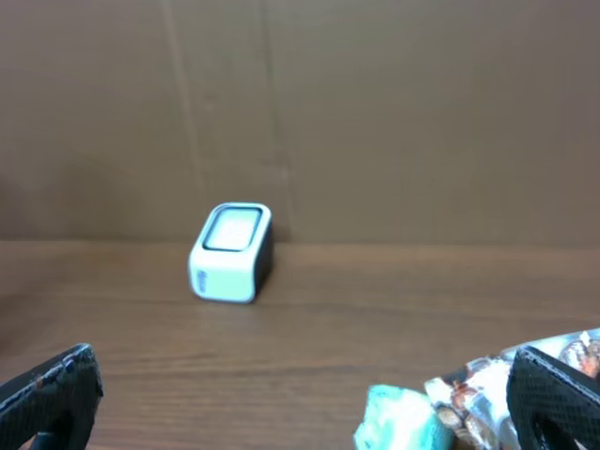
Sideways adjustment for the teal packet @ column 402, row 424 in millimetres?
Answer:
76 to the right
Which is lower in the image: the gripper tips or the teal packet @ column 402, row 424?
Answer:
the teal packet @ column 402, row 424
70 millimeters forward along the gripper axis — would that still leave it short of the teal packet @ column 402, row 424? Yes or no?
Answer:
yes
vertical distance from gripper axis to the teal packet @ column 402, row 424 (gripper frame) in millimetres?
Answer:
209 down
